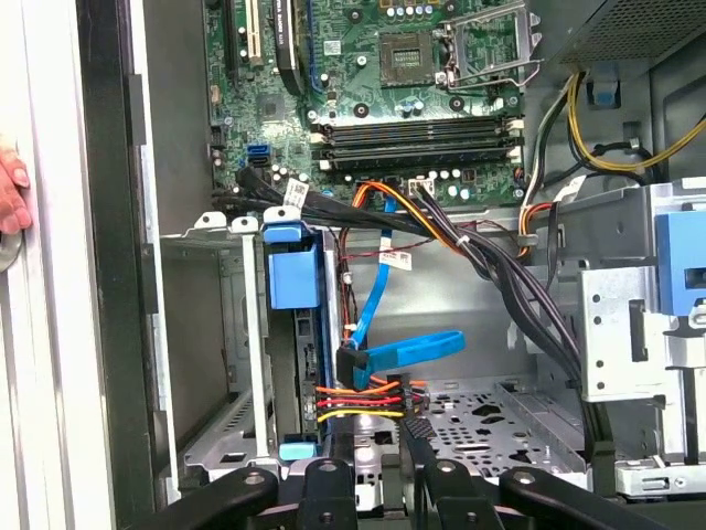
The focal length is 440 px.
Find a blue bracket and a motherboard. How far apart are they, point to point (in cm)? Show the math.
Blue bracket: at (680, 231), depth ≈ 19.0 cm
Motherboard: at (337, 94), depth ≈ 34.6 cm
Gap in the image plane ≈ 19.7 cm
Depth gap = 34.6 − 19.0 = 15.6 cm
Distance = √(gap in the image plane² + depth gap²) = √(19.7² + 15.6²) = 25.1 cm
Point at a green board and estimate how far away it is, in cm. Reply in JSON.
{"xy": [256, 110], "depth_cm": 34.6}
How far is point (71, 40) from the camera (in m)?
0.37
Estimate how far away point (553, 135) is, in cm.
34.8
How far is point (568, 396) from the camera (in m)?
0.30
